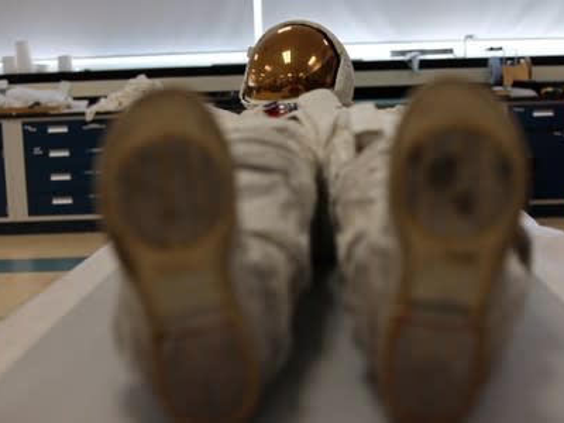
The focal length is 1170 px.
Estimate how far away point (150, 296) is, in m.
2.634
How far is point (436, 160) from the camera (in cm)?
261.1
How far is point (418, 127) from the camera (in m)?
2.615
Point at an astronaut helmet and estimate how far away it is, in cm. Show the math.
Location: (296, 65)
Endpoints: (246, 74), (348, 57)
Size in pixels = √((348 − 246)² + (74 − 57)²) = 103 px
True size ≈ 34.9 cm
Depth = focal length × true size / size in pixels = 1170 × 34.9 / 103 = 396.4 cm
